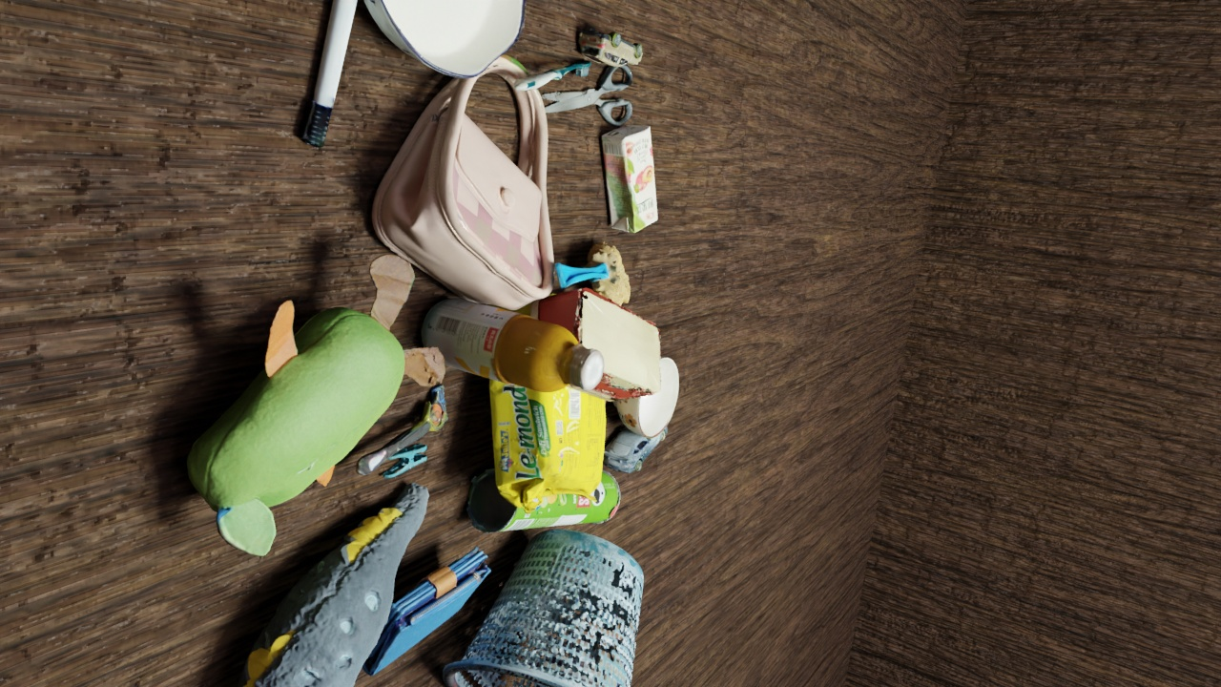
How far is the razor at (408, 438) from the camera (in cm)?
84.0
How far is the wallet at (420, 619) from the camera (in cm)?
89.7
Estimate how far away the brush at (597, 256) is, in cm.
98.5
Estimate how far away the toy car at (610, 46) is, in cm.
99.6
